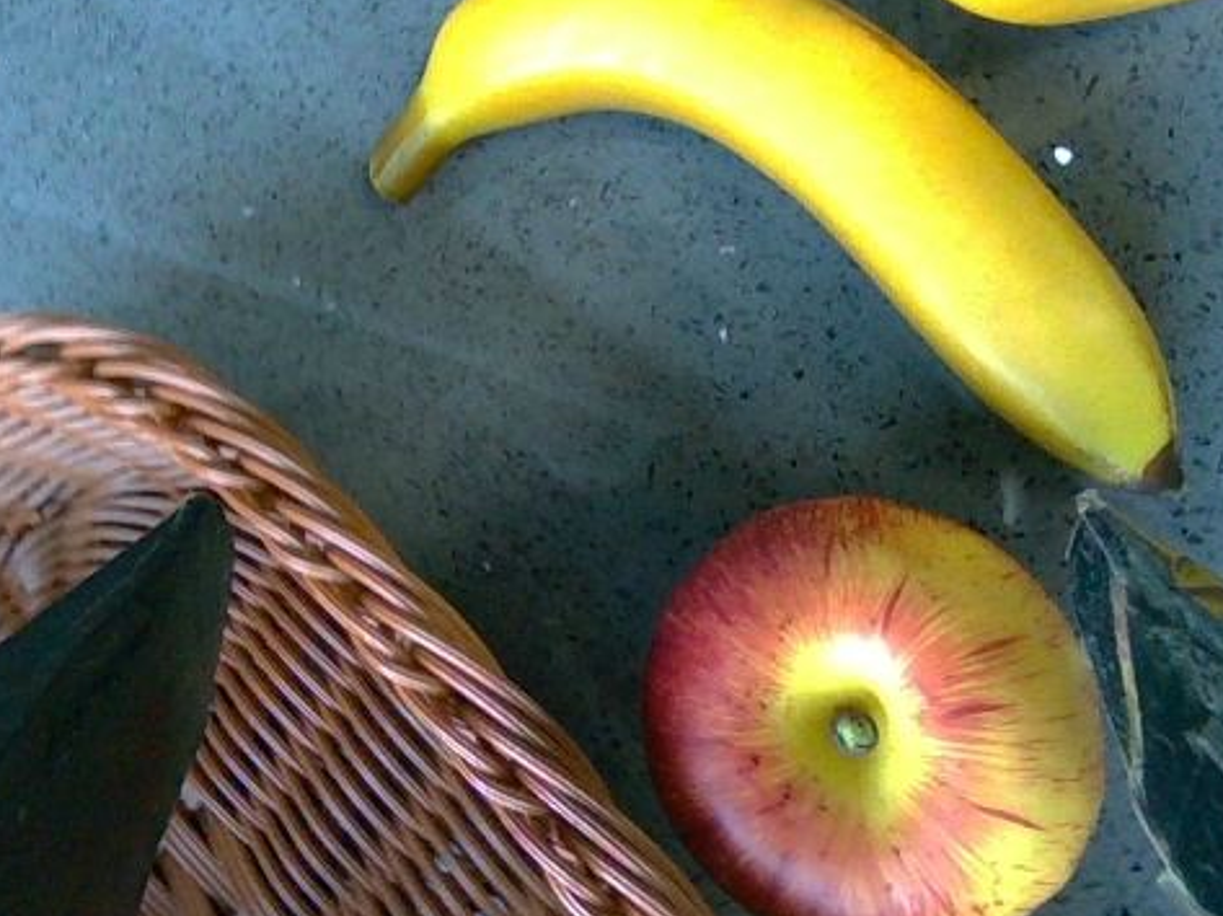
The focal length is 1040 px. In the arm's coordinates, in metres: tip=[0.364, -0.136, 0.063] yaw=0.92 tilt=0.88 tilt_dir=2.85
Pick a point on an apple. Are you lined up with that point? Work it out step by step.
Apple: at (872, 715)
Spot straight below the gripper: (768, 567)
Offset right in the picture ≈ 0.014 m
Offset up in the picture ≈ -0.022 m
Picture right, in the arm's axes = (cos(yaw), sin(yaw)) = (cos(0.92), sin(0.92)) = (0.606, 0.796)
Picture up, in the arm's axes = (-sin(yaw), cos(yaw)) = (-0.796, 0.606)
Move = offset right × picture right + offset up × picture up = 0.014 × (0.606, 0.796) + (-0.022) × (-0.796, 0.606) = (0.026, -0.002) m
Goal = tip + move = (0.364, -0.136) + (0.026, -0.002) = (0.390, -0.138) m
Length of the move = √(0.026² + (-0.002)²) = 0.026 m
Lined up (within 0.02 m)? 0.026 ≥ 0.02, so no
